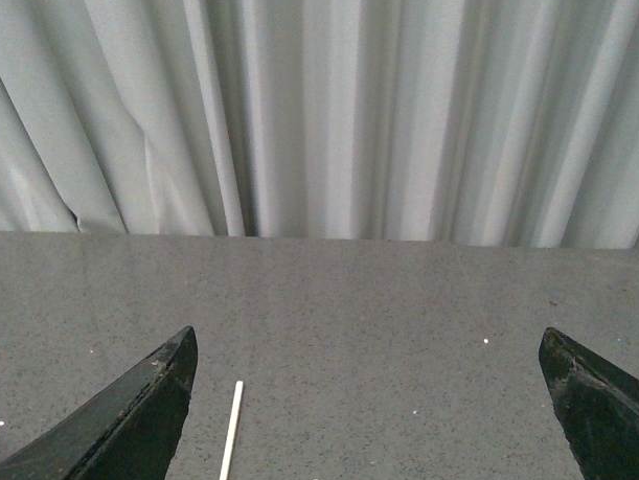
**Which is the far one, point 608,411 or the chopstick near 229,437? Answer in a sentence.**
Of point 608,411 and the chopstick near 229,437, the one with the larger depth is the chopstick near 229,437.

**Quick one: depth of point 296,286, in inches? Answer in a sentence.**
From where the picture was taken, point 296,286 is about 23.3 inches away.

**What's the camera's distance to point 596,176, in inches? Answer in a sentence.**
Point 596,176 is at a depth of 25.6 inches.

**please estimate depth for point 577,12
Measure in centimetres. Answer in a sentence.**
From the viewpoint of this photo, point 577,12 is 53.9 centimetres away.

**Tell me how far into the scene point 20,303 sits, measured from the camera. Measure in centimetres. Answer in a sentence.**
The estimated depth of point 20,303 from the camera is 56.2 centimetres.

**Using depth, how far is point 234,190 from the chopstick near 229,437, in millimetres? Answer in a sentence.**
Between point 234,190 and the chopstick near 229,437, the distance is 407 millimetres.

